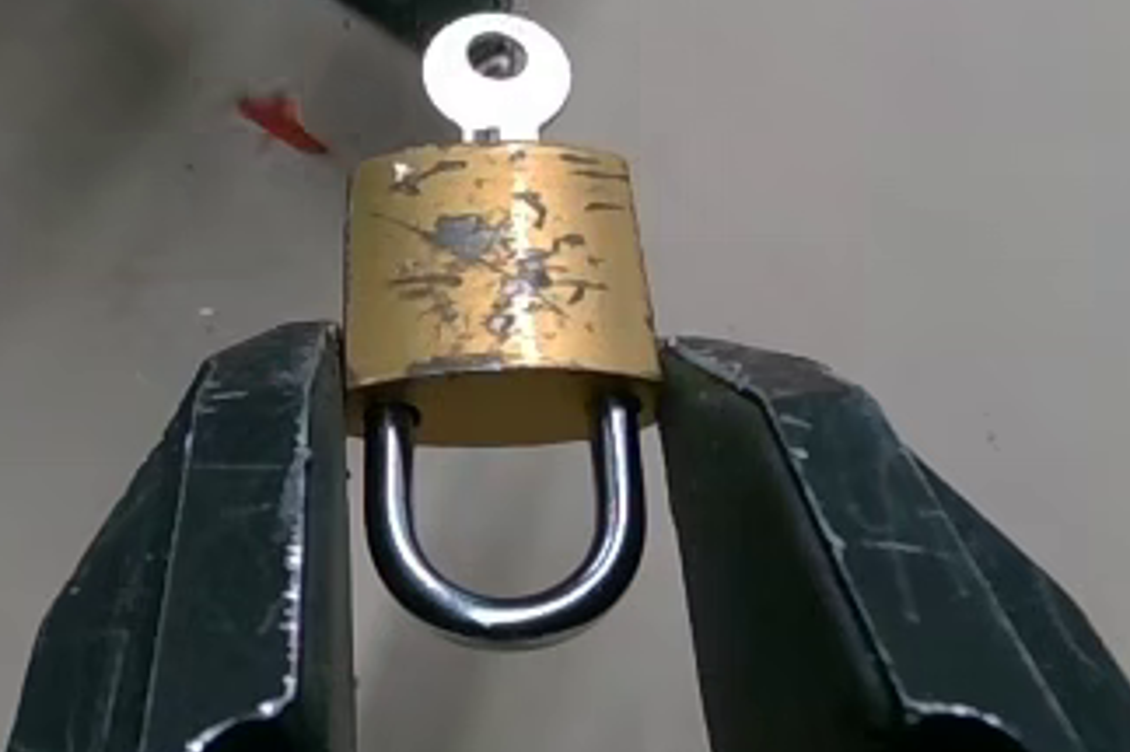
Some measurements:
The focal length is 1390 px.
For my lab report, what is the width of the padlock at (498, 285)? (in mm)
23 mm

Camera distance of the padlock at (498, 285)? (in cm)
10.1 cm

